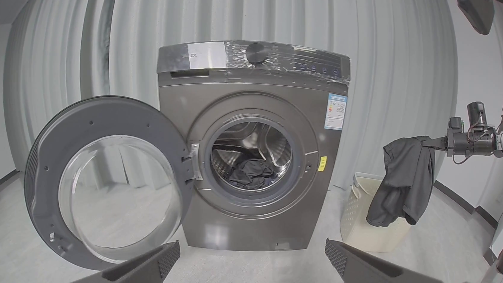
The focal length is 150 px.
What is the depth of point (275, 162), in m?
0.794
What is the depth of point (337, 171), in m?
1.162
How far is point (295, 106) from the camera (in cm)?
43.1
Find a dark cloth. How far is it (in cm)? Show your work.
Pixel: (252, 174)
Edges: (231, 174), (273, 174)
Size in the image = 273 - 231 = 42 px
True size ≈ 19.3 cm
Distance = focal length * true size / size in the image = 150 * 19.3 / 42 = 68.9 cm
